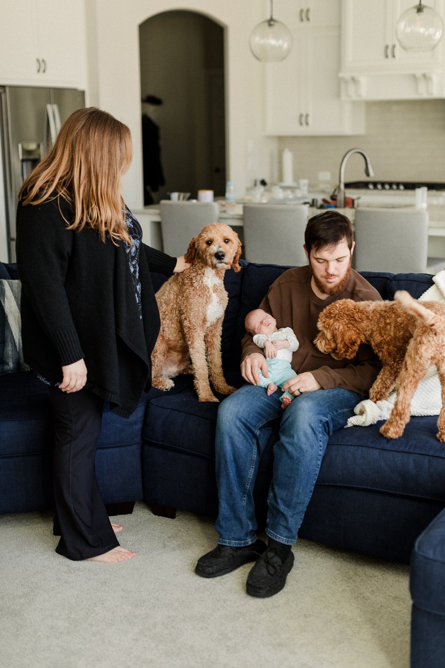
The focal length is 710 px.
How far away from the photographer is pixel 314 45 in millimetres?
6215

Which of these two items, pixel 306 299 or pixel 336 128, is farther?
pixel 336 128

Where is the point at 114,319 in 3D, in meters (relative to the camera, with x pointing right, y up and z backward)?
(-0.30, 0.04, -1.98)

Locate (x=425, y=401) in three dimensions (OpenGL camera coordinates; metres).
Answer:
(0.62, -0.21, -2.17)

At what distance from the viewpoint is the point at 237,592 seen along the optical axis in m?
2.01

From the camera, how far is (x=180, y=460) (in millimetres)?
2311

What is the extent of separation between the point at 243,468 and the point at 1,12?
3888 mm

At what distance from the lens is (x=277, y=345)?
7.59 feet

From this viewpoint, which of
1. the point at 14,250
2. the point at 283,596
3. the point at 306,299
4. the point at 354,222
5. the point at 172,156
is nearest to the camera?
the point at 283,596

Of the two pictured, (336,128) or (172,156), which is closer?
(336,128)

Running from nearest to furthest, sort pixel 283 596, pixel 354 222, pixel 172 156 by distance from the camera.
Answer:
pixel 283 596 → pixel 354 222 → pixel 172 156

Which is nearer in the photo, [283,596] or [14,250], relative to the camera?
[283,596]

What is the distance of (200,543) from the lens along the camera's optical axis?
229 cm

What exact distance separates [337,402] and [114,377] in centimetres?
66

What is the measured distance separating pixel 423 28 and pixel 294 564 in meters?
3.51

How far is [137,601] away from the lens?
1982 millimetres

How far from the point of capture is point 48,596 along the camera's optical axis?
6.60 feet

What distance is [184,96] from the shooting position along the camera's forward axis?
796 cm

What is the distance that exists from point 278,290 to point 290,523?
2.65 feet

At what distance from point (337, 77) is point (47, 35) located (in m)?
2.53

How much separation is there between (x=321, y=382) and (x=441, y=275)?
2.01 feet

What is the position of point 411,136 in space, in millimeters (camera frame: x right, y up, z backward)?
(1672, 1742, -6289)

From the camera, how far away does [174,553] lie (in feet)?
7.32
